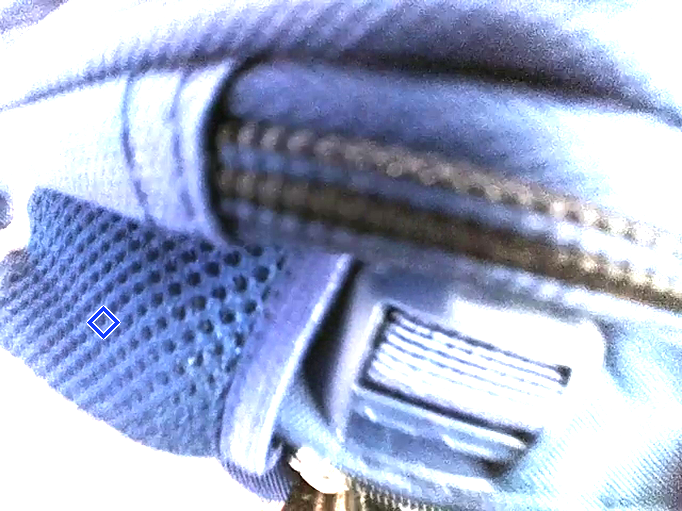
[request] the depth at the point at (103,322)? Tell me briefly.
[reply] The point at (103,322) has a depth from the camera of 6.1 cm.
